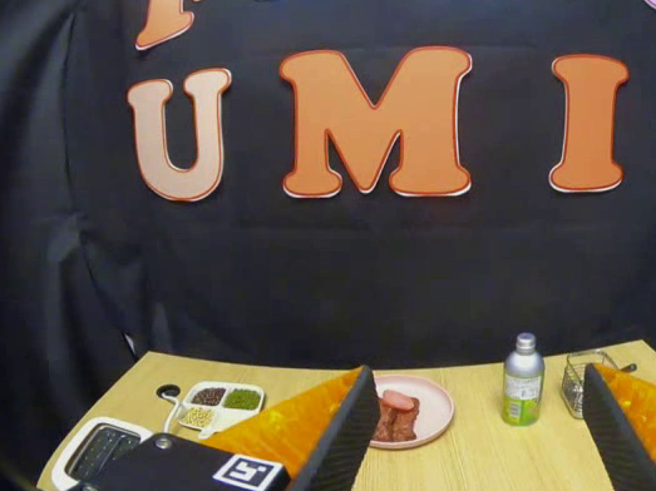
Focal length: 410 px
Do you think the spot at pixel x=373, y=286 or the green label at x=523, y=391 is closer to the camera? Between the green label at x=523, y=391 and the spot at pixel x=373, y=286, the nearer to the camera turns out to be the green label at x=523, y=391.
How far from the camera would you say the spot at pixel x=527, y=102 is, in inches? The z-distance from the camera to the spot at pixel x=527, y=102 is 25.0 inches.
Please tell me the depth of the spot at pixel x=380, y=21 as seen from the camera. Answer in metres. Seen from the camera, the spot at pixel x=380, y=21 lies at a depth of 0.667 metres.
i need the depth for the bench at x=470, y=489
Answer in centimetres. In this image, the depth of the bench at x=470, y=489 is roughly 44.2 centimetres.
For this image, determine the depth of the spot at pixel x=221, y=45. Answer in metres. Seen from the camera, the spot at pixel x=221, y=45 lies at a depth of 0.771 metres.
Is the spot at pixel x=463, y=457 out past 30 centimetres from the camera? Yes
